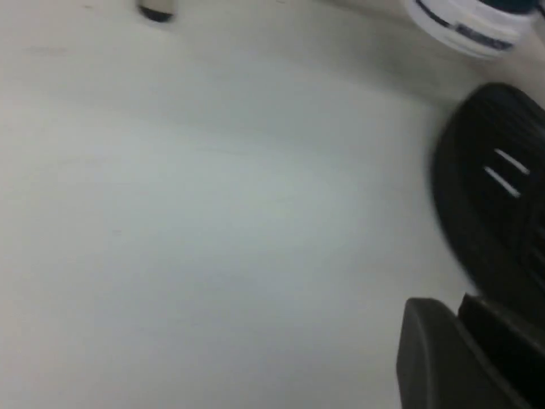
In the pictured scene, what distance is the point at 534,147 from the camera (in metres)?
0.291

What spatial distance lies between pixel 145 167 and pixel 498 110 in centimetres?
21.9

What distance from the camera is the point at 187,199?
0.251 meters

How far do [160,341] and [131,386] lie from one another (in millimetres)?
21

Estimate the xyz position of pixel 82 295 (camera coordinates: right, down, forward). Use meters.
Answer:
(-0.076, 0.036, 0.202)

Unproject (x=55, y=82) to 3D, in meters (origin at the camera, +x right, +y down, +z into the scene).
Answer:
(-0.112, -0.063, 0.263)

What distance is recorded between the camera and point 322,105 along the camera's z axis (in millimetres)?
338

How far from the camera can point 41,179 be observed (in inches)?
8.91

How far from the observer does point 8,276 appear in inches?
7.69

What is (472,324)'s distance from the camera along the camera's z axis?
0.351 feet

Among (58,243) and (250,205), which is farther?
(250,205)

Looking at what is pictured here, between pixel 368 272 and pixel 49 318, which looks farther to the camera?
pixel 368 272

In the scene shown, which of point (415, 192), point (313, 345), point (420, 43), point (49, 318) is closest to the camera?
point (49, 318)

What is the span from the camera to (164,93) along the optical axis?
289 millimetres

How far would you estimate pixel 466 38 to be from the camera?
26.9 centimetres

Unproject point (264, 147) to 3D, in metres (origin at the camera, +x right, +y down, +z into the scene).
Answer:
(-0.004, -0.033, 0.293)

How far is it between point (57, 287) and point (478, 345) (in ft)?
0.522

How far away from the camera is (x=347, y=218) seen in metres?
0.285

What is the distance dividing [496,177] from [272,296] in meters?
0.146

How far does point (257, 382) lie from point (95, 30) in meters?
0.218

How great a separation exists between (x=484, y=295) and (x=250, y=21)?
236 mm

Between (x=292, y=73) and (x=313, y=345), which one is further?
(x=292, y=73)

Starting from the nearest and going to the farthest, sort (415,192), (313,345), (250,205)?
(313,345)
(250,205)
(415,192)
